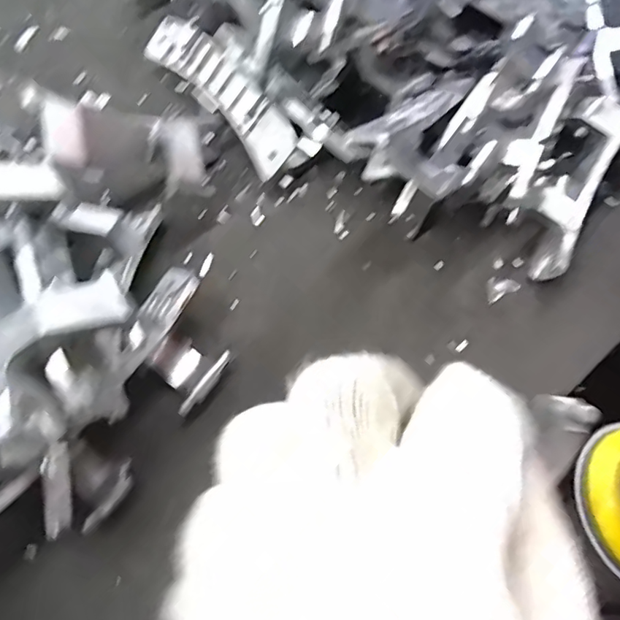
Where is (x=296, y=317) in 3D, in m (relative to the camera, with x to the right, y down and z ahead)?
(-0.008, 0.004, 0.321)

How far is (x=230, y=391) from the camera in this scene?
0.302m

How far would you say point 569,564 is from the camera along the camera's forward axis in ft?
0.417

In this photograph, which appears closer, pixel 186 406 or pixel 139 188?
pixel 186 406

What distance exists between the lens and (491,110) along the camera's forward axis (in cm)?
35.1

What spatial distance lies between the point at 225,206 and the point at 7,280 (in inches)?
6.08

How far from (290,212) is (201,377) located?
129 mm

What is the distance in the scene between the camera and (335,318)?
322mm

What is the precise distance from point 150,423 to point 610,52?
1.353 ft

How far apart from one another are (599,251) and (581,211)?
0.035m

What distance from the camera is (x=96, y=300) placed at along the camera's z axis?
22.1 centimetres

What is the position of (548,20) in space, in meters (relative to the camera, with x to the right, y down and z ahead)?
(0.167, -0.204, 0.367)

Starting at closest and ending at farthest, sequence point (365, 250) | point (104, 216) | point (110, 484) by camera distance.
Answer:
point (110, 484)
point (104, 216)
point (365, 250)

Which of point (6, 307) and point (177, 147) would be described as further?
point (177, 147)

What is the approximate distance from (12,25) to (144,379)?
0.324 meters

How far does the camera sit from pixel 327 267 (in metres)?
0.337

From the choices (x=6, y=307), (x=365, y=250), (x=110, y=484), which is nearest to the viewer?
(x=6, y=307)

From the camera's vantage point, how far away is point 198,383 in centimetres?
29.3

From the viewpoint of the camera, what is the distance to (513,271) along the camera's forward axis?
340 mm

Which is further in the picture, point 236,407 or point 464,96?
point 464,96

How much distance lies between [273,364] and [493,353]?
130mm

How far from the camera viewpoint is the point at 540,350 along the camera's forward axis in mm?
309

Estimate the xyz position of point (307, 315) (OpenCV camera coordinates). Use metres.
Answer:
(-0.001, 0.003, 0.322)
